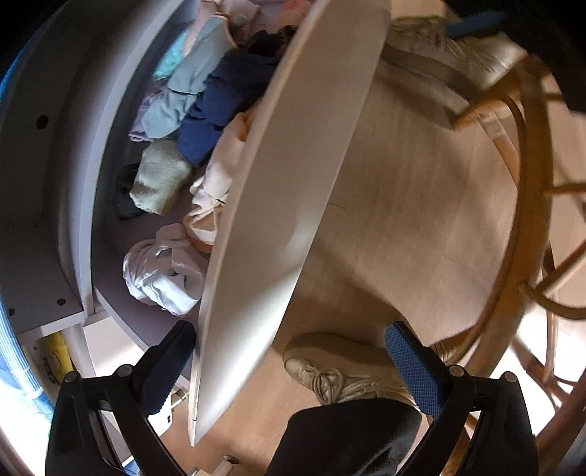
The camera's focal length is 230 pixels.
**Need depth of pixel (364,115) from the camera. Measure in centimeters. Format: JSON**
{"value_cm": 26.4}

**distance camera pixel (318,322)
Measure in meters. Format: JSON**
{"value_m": 0.340}

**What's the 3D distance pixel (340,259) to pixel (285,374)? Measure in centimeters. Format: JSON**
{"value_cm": 25.9}

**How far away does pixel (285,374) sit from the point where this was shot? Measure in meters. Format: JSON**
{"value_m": 0.397}

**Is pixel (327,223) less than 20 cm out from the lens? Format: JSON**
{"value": false}

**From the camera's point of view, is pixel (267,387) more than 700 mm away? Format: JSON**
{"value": false}

